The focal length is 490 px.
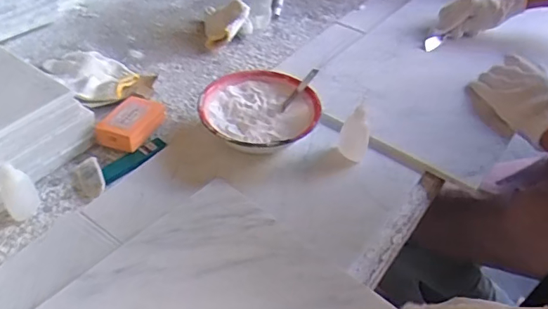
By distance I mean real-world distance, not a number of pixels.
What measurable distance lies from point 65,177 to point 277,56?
428mm

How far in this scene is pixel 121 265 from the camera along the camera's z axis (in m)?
0.519

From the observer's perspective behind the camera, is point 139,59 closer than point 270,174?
No

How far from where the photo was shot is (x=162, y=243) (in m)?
0.543

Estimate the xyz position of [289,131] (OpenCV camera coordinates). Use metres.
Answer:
(0.020, -0.032, 0.677)

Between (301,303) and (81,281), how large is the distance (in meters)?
0.235

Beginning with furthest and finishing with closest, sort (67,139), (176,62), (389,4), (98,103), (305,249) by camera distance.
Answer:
(389,4) → (176,62) → (98,103) → (67,139) → (305,249)

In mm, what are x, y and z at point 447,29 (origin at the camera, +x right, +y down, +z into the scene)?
(304, -219, 885)

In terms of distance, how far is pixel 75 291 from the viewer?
0.493 m

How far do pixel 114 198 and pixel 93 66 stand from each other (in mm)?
307

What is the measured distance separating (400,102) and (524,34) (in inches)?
12.74

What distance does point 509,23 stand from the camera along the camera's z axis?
887 mm

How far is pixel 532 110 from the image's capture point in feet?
2.322

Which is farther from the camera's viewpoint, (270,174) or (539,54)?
(539,54)

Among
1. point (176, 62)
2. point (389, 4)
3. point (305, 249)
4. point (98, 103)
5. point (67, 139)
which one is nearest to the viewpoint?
point (305, 249)

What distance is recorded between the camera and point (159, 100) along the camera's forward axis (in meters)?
0.771

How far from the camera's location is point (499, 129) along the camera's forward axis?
720 mm

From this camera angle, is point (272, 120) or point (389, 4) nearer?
point (272, 120)

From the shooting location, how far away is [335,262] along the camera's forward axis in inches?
21.48

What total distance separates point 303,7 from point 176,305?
0.718 meters

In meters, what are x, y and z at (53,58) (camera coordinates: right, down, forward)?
(-0.386, -0.167, 0.832)

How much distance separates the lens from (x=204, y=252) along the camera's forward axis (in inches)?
20.97

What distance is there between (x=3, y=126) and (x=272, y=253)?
365mm
